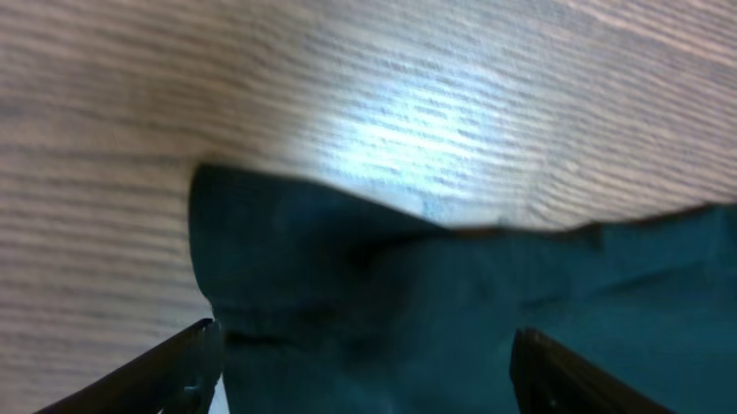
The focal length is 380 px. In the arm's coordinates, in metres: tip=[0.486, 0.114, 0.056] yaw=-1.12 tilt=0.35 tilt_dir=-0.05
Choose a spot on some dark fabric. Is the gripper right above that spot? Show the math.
Dark fabric: at (372, 305)
Spot straight below the gripper: (341, 267)
Gap right in the image: about 0.014 m
Gap up in the image: about -0.018 m
Image right, in the arm's axes = (cos(yaw), sin(yaw)) = (cos(-1.12), sin(-1.12)) = (0.436, -0.900)
Image up, in the arm's axes = (-sin(yaw), cos(yaw)) = (0.900, 0.436)
Move = gap right * image right + gap up * image up = 0.014 * (0.436, -0.900) + (-0.018) * (0.900, 0.436) = (-0.010, -0.020) m
Target = tip + move = (0.486, 0.114) + (-0.010, -0.020) = (0.476, 0.094) m
Distance to move = sqrt((-0.010)^2 + (-0.020)^2) = 0.022 m
Lined up (within 0.02 m)? 0.022 >= 0.02, so no
